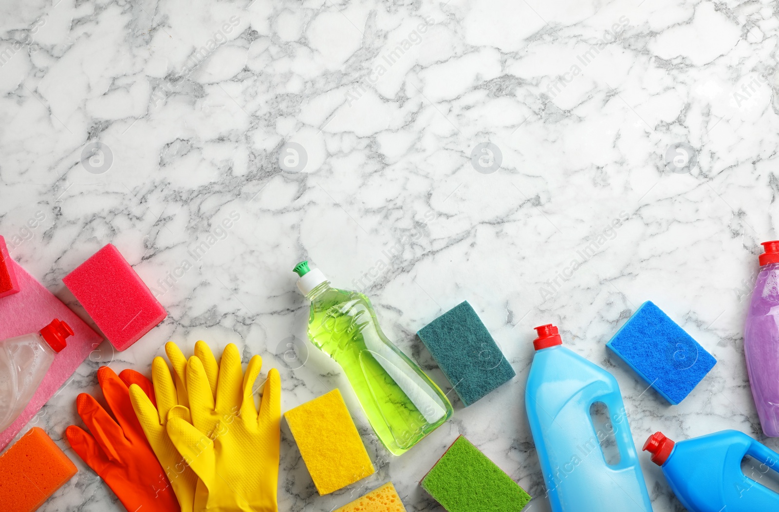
### What's the camera's distance to the yellow sponge near (329, 443)? Answer in a sentence.
Along the camera's viewing axis, the yellow sponge near (329, 443) is 0.587 m out.

### How far does the green dish soap bottle near (372, 364) sit from the green scouring pad near (466, 353)? Answer in a sentence.
As the crow flies, the green scouring pad near (466, 353) to the green dish soap bottle near (372, 364) is 0.097 m.

### Is the pink sponge near (115, 297) nearer than 1.2 m to the camera or not?
Yes.

### Give me the range from the camera to the green dish soap bottle near (372, 364). Answer in a sentence.
From the lens, the green dish soap bottle near (372, 364) is about 0.599 m away.

### Camera distance of the blue sponge near (661, 353)? Answer in a sentence.
In camera coordinates, the blue sponge near (661, 353) has a depth of 0.611 m.

### What is the depth value of the green scouring pad near (466, 353)? Answer in a sentence.
The image puts the green scouring pad near (466, 353) at a depth of 0.602 m.

